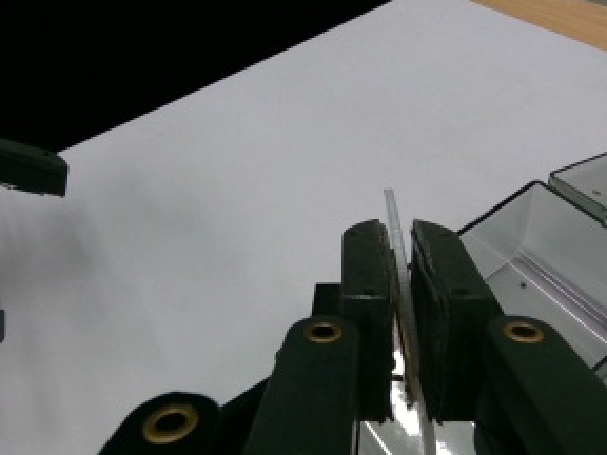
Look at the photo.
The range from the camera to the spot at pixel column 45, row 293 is 259 millimeters.
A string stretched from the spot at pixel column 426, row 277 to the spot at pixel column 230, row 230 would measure 186 millimeters.
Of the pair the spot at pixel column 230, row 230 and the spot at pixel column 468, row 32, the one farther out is the spot at pixel column 468, row 32.
